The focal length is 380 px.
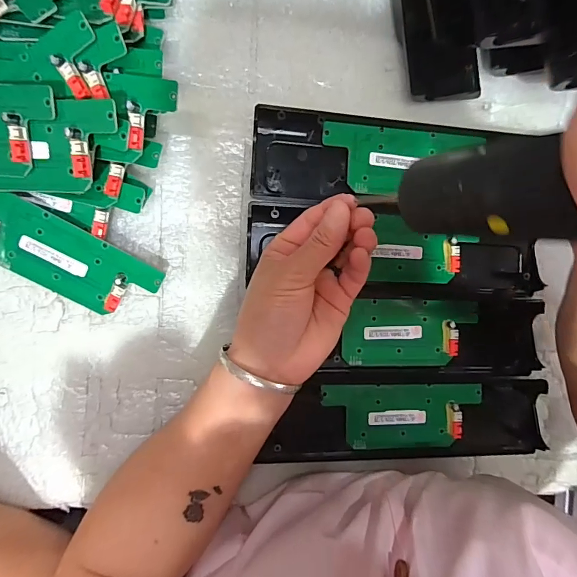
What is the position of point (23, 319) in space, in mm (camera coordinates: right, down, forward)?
(-198, 23, 289)

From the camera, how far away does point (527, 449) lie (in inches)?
13.17

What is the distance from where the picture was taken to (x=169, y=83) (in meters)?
0.233

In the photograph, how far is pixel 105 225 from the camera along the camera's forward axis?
277 mm

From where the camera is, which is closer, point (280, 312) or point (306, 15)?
point (280, 312)

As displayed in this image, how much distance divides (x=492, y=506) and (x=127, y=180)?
30.7 cm

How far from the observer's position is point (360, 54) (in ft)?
0.999

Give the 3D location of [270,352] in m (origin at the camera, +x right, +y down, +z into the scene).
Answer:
(-0.010, 0.037, 0.227)

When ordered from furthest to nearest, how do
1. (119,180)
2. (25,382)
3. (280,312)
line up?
(25,382) > (119,180) > (280,312)

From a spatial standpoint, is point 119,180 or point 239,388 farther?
point 119,180

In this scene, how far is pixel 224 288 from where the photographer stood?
1.004 feet

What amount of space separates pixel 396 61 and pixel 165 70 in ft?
0.614

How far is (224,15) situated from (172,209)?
159 millimetres

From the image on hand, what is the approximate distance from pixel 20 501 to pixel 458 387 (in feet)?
1.167

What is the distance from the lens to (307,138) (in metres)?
0.299

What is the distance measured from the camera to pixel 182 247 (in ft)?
0.976

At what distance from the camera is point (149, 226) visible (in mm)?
294

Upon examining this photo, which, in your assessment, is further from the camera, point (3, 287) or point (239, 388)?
point (3, 287)

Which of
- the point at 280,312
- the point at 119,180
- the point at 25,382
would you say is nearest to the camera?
the point at 280,312

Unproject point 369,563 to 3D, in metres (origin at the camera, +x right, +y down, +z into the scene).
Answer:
(0.040, 0.135, 0.194)

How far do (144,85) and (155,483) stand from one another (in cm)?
25.2

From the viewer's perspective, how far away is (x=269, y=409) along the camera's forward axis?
241 mm

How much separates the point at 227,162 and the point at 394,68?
16.1 centimetres
